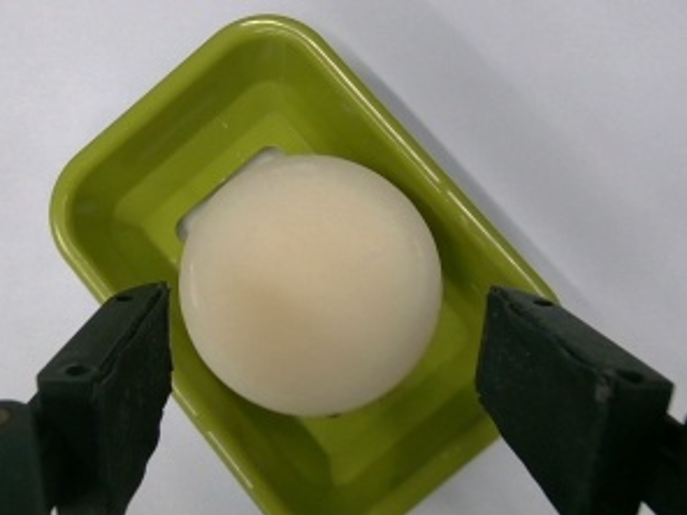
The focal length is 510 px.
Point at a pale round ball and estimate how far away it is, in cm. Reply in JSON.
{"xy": [309, 300], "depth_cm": 11.4}
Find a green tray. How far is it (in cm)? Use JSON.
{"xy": [133, 175], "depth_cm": 14.8}
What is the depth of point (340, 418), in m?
0.149
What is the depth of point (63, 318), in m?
0.172
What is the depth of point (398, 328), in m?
0.113
